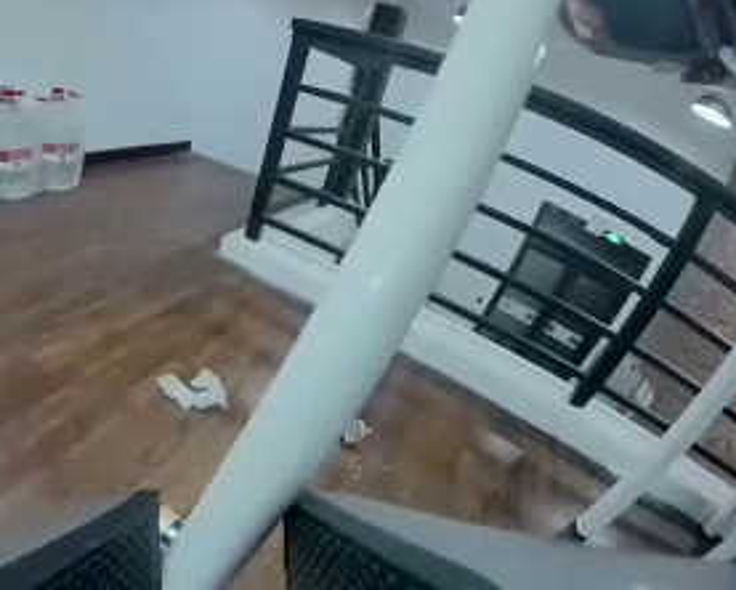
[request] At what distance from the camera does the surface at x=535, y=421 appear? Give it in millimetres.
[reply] 1522 millimetres
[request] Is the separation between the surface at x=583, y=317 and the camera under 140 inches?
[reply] Yep
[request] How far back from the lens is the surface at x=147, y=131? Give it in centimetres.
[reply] 239.4 centimetres
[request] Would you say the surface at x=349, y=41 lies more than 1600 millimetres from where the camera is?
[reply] Nope
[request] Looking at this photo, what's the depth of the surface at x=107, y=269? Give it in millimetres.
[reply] 1235 millimetres
